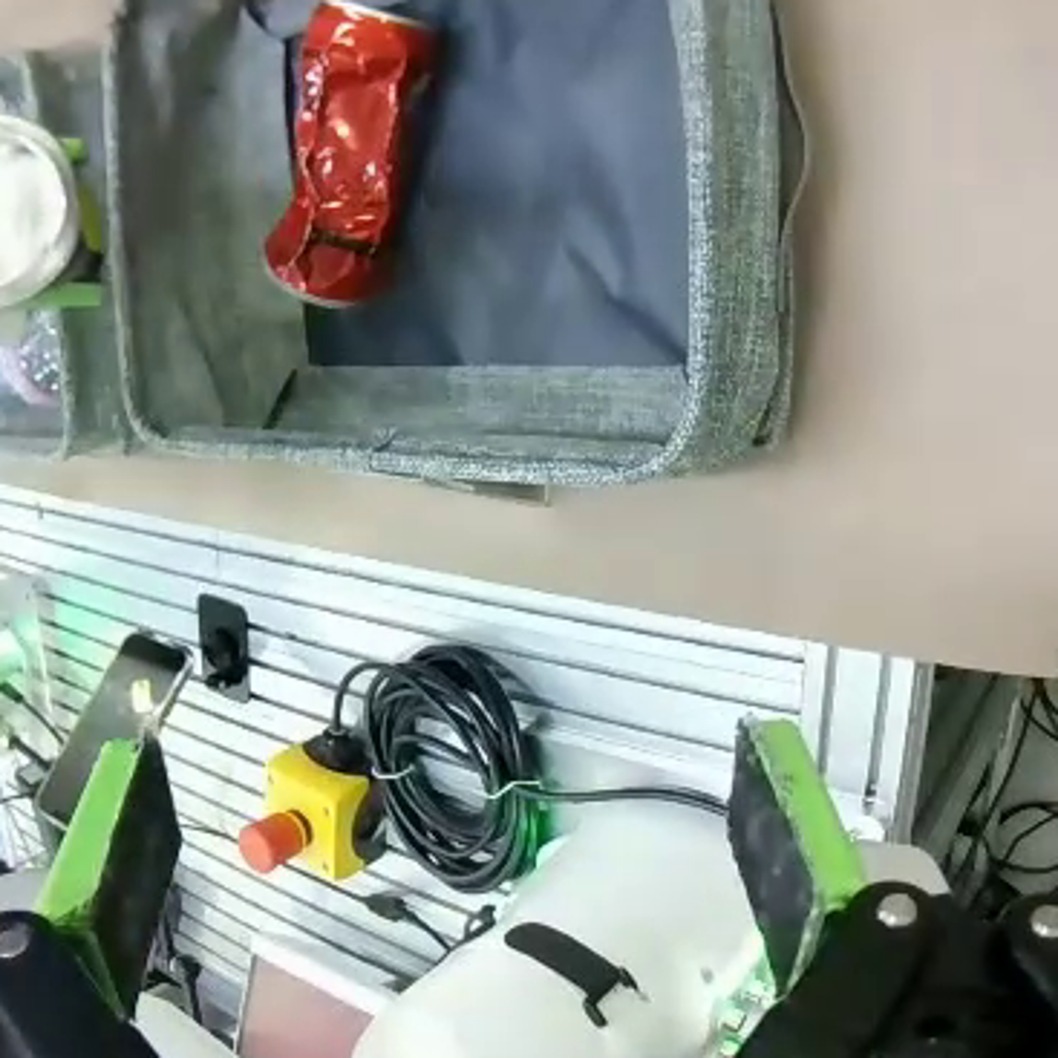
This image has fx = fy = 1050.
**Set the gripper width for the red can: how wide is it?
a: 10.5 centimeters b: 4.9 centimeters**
b

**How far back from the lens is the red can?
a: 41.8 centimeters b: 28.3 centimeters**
a

